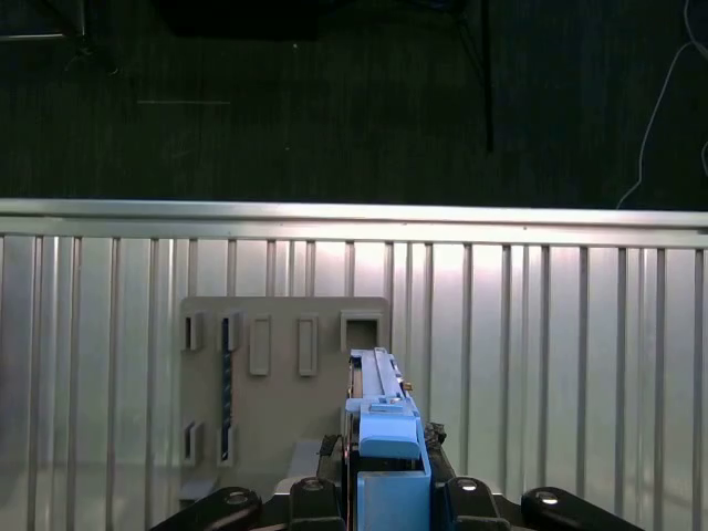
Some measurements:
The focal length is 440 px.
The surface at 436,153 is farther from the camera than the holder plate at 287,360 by 83 cm.
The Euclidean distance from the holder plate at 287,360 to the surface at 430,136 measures 100 cm.
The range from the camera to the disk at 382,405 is 16 cm.
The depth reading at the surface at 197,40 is 126 cm.
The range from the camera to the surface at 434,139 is 126 cm.
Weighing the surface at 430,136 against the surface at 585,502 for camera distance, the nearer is the surface at 585,502.
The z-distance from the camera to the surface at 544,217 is 44 cm.
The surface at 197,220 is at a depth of 44 cm.
